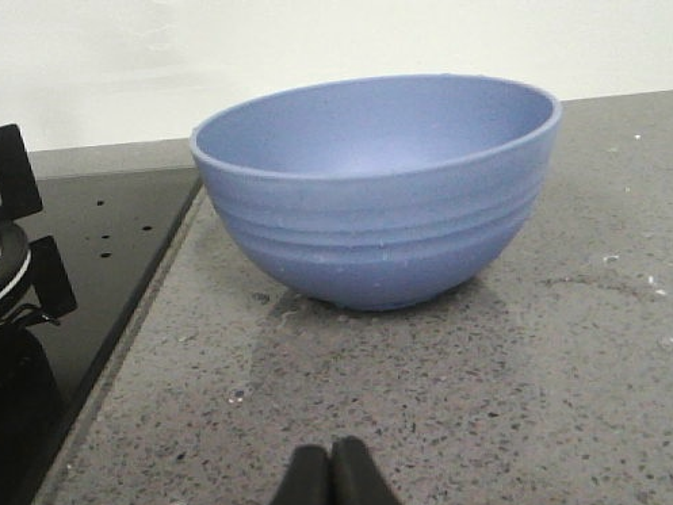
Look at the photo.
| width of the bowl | 4.9 in |
